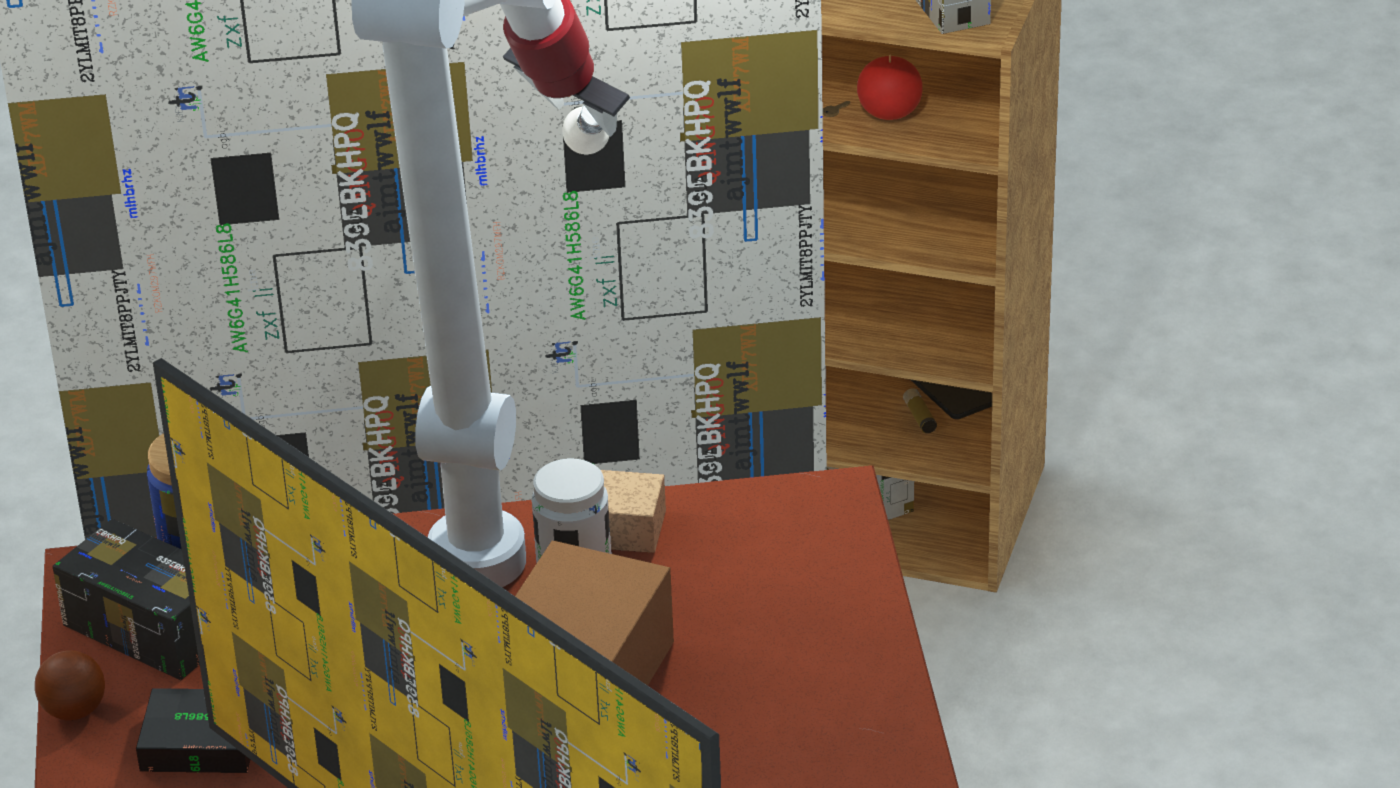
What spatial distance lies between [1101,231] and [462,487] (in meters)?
2.250

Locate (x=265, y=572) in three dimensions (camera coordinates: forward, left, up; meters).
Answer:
(2.526, 0.316, -0.130)

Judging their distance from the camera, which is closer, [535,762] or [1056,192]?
[535,762]

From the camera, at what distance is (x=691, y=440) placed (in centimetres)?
349.7

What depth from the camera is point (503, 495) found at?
350.9cm

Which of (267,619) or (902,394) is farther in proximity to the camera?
(902,394)

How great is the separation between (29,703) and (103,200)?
3.880 feet

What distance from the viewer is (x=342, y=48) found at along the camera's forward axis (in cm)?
317.8

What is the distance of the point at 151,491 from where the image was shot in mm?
2920

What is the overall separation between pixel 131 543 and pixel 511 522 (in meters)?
0.321

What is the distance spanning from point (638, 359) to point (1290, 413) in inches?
58.21

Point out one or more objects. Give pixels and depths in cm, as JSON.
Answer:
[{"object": "box", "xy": [183, 736], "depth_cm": 278.4}, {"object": "jar", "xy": [570, 506], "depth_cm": 288.8}]

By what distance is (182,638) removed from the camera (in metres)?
2.859

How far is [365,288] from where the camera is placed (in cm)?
333.9

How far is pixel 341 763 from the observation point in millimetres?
2576

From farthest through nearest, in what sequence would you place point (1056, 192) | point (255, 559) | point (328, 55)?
point (1056, 192) > point (328, 55) > point (255, 559)

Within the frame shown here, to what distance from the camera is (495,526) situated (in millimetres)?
2942

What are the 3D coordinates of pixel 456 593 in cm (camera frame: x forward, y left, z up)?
(232.8, 16.3, -13.4)
